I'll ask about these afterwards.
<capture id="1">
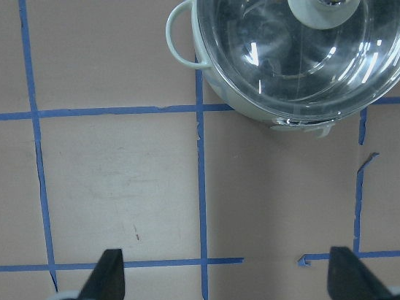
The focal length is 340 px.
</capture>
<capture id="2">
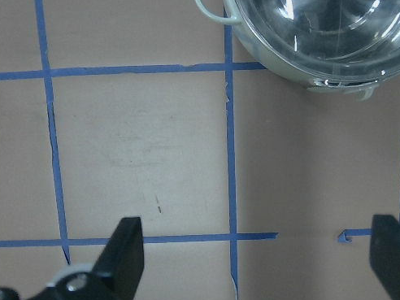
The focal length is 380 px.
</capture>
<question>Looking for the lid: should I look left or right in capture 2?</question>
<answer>right</answer>
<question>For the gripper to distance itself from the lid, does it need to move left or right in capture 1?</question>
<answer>left</answer>
